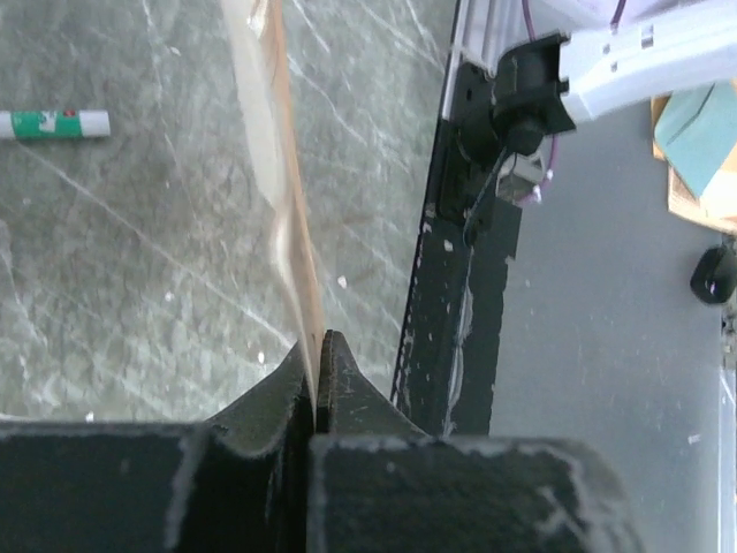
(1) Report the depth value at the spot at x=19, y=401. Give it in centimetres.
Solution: about 35.6 cm
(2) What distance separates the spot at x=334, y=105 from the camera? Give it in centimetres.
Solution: about 51.5 cm
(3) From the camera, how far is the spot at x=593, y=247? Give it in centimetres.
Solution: about 64.4 cm
